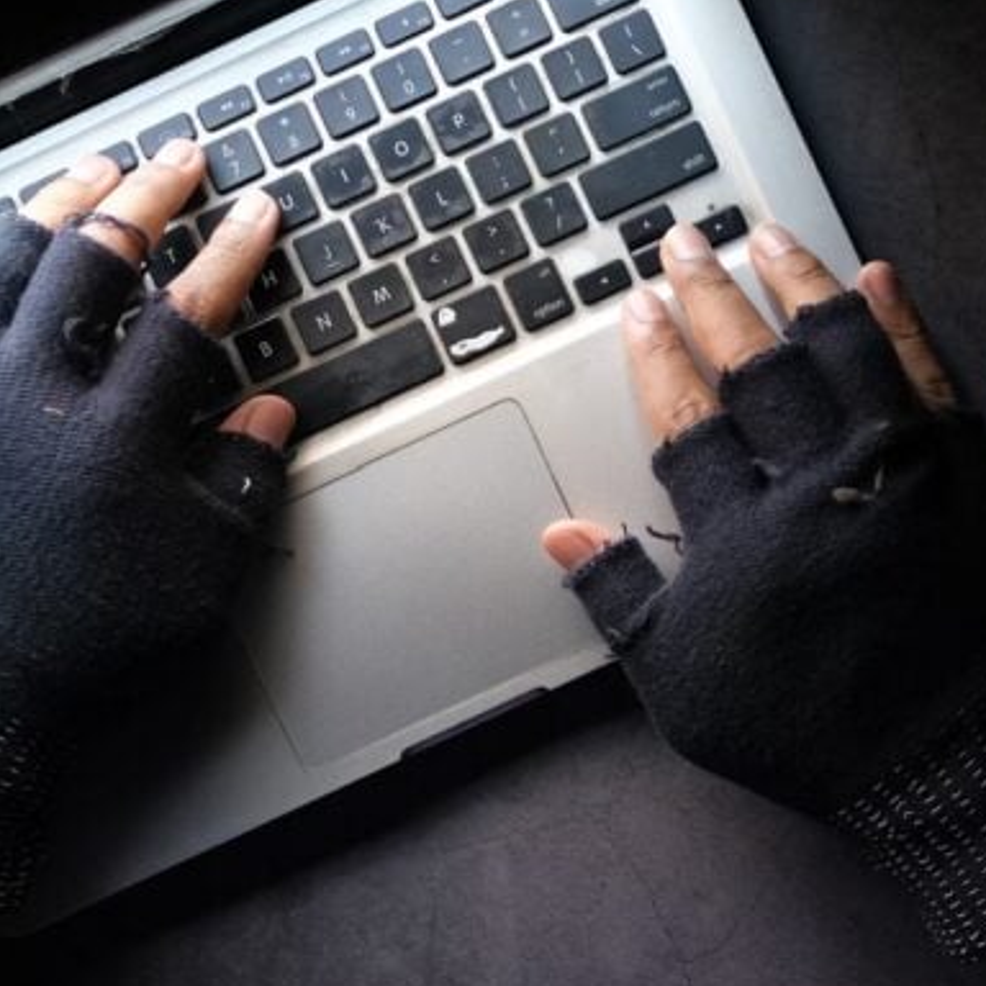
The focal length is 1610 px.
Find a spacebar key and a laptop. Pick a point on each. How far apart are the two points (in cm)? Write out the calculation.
Spacebar key: pixel (360, 378), depth ≈ 47.7 cm
Laptop: pixel (378, 296), depth ≈ 47.6 cm
Gap across the image ≈ 2.5 cm
Depth gap = 47.7 − 47.6 = 0.1 cm
Distance = √(gap across the image² + depth gap²) = √(2.5² + 0.1²) = 2.5 cm
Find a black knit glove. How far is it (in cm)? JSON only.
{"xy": [8, 568], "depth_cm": 46.4}
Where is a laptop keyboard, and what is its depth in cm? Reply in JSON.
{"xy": [396, 188], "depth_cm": 47.7}
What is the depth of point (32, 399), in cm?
46.8
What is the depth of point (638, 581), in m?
0.48
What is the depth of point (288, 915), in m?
0.54
